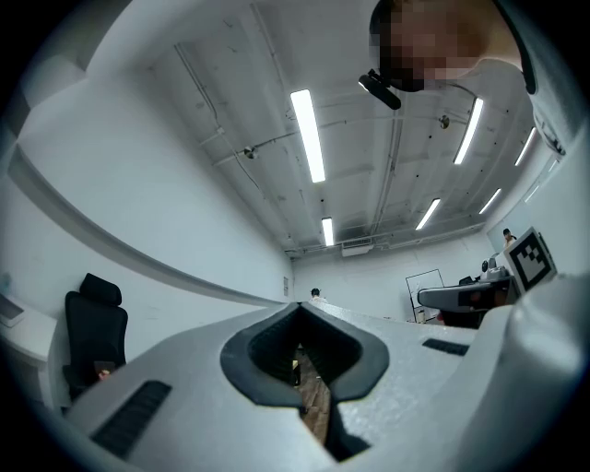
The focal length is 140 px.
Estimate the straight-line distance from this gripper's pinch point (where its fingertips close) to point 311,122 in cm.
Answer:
174.0

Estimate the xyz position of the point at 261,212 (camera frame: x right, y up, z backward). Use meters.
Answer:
(-0.756, 0.470, -2.945)

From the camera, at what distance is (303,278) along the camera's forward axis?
15.346ft

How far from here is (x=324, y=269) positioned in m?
4.638

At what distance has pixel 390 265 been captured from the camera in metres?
4.069

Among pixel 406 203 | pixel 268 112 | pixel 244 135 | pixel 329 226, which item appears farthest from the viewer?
pixel 406 203

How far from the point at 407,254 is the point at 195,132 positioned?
6.240 meters

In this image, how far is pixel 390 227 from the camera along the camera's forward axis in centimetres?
440.0

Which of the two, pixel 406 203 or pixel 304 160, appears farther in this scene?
pixel 406 203

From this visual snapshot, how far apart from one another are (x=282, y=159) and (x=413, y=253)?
5.081m

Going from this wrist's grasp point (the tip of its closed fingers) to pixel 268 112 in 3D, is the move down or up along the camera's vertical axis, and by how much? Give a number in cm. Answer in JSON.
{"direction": "up", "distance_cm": 171.1}

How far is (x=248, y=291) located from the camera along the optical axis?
2193 millimetres

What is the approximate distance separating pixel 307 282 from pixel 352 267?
5.278ft

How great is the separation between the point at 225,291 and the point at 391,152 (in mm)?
3647

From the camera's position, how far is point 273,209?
110.58 inches

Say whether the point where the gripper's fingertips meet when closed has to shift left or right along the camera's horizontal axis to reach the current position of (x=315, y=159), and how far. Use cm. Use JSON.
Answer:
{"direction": "right", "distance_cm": 24.7}

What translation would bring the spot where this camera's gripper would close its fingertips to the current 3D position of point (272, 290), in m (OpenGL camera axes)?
(-0.558, -1.264, -2.948)

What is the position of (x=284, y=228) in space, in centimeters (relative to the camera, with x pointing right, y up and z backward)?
(-28.5, 14.3, -333.2)

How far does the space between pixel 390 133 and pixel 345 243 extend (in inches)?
125.73

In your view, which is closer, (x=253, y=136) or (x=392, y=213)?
(x=253, y=136)

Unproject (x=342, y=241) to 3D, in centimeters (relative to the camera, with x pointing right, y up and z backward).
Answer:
(134.2, -23.0, -390.9)

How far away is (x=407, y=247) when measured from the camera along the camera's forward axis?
414.8cm

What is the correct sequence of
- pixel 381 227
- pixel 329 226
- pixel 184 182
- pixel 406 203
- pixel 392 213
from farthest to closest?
pixel 381 227
pixel 392 213
pixel 406 203
pixel 329 226
pixel 184 182

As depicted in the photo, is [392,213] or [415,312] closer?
[415,312]

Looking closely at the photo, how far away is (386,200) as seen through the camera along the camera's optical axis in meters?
3.070

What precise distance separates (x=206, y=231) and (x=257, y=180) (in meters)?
1.320

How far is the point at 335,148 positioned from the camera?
2114 millimetres
